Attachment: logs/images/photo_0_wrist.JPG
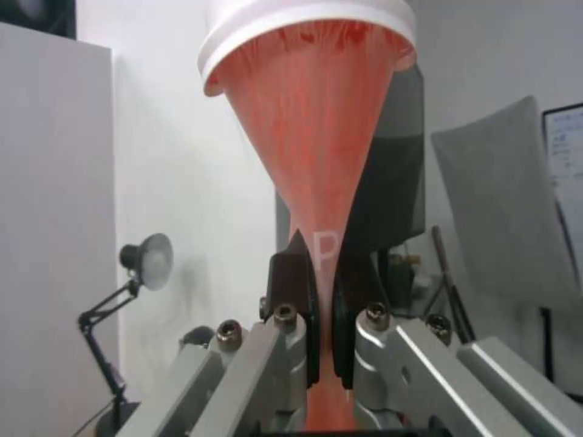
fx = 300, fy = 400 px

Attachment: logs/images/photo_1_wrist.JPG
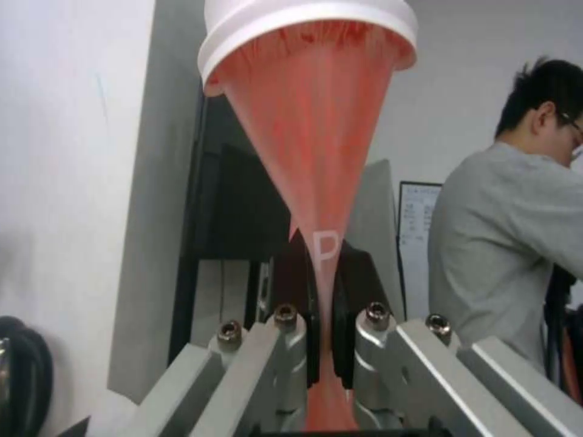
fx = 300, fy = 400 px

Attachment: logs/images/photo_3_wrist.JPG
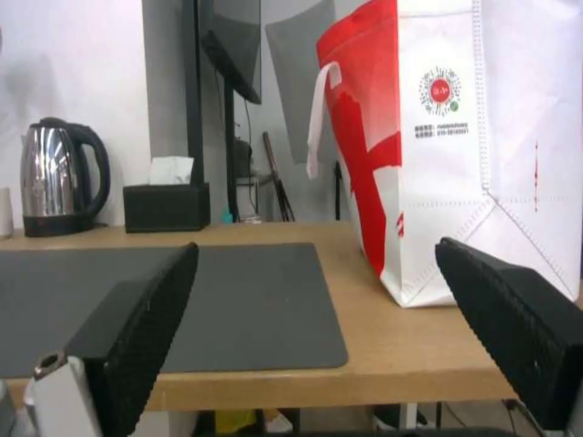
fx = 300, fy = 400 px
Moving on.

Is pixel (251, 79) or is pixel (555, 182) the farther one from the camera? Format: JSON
{"value": "pixel (251, 79)"}
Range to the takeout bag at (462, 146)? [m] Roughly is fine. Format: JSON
{"value_m": 0.3}
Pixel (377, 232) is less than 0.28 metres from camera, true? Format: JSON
{"value": false}
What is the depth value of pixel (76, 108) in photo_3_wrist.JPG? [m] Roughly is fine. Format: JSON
{"value_m": 0.9}
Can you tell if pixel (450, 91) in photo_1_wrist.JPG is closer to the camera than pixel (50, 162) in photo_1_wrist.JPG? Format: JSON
{"value": false}
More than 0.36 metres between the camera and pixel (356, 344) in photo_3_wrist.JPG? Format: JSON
{"value": false}
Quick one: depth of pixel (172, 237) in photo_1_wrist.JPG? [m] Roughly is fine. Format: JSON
{"value_m": 0.9}
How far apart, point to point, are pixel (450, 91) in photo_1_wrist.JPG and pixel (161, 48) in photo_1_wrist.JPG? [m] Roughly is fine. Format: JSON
{"value_m": 2.6}
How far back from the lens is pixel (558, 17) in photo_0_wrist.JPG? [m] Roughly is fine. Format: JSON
{"value_m": 2.1}
